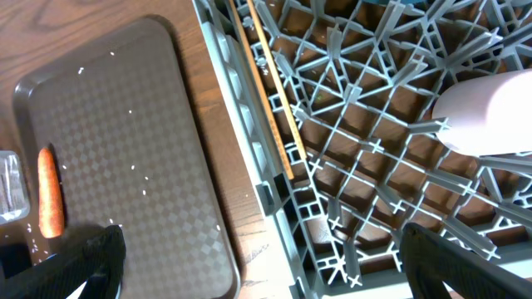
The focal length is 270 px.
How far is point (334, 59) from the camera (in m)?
0.30
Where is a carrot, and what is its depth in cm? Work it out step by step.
Pixel: (51, 202)
Edge pixels: (49, 149), (51, 237)
Size in the image = √((51 - 49)² + (237 - 149)²) = 88 px
Physical size ≈ 13.6 cm
Depth = focal length × physical size / size in the image = 270 × 13.6 / 88 = 41.7 cm
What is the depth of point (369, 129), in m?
0.31
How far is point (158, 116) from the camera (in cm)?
37.7
